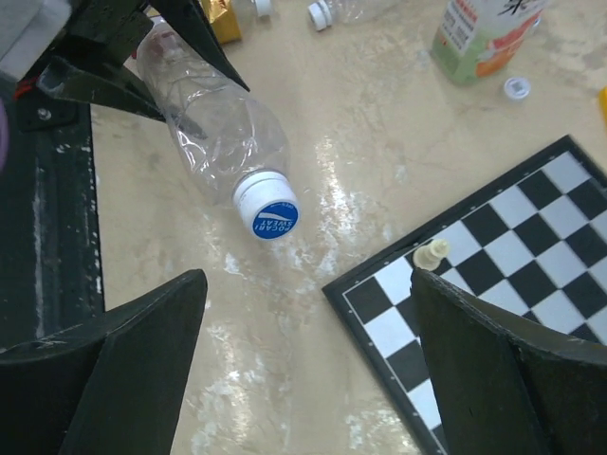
(1) Assuming camera axes x right, y down, z forward, what's the position vector of the bottle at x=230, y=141 with respect to the gripper fingertips, in inches?
Solution: (-1.7, -2.7, 2.1)
